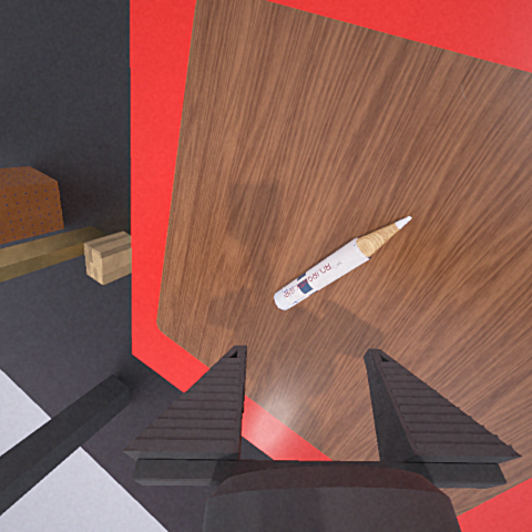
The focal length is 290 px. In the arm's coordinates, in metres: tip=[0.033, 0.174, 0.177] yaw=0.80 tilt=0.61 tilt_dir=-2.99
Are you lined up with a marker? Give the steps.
Marker: at (336, 265)
Spot straight below the gripper: (352, 274)
Gap right in the image ≈ -0.009 m
Gap up in the image ≈ 0.011 m
Image right, in the arm's axes = (cos(yaw), sin(yaw)) = (cos(0.80), sin(0.80)) = (0.697, 0.717)
Image up, in the arm's axes = (-sin(yaw), cos(yaw)) = (-0.717, 0.697)
Move = gap right · image right + gap up · image up = -0.009 · (0.697, 0.717) + 0.011 · (-0.717, 0.697) = (-0.014, 0.001) m
Goal = tip + move = (0.033, 0.174) + (-0.014, 0.001) = (0.019, 0.175) m
Distance to move = √((-0.014)² + 0.001²) = 0.014 m
Lined up (within 0.02 m)? 0.014 < 0.02, so yes
